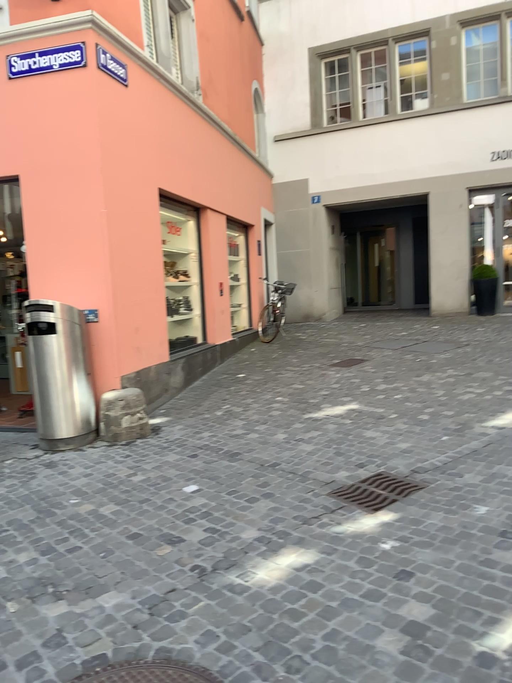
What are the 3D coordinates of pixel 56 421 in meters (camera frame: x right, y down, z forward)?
(-1.72, 0.70, 4.88)

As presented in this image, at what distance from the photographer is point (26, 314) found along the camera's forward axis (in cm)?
479

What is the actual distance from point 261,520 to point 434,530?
0.92 meters

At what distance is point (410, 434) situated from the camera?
4.40 metres

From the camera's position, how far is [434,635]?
2.04 meters

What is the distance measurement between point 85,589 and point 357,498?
5.20 feet

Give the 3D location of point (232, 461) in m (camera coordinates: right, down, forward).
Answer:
(-0.18, 0.90, 4.18)

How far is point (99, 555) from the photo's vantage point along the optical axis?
9.43 feet

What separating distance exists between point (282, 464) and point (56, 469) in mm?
1724

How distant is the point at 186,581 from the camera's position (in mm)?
2549

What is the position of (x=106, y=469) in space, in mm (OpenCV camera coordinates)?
(-1110, 960, 4203)

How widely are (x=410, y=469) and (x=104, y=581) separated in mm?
2054

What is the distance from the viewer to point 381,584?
2400 mm

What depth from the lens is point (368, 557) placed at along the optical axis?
2.64 metres

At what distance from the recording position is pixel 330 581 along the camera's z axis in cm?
245

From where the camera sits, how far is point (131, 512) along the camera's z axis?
11.1ft
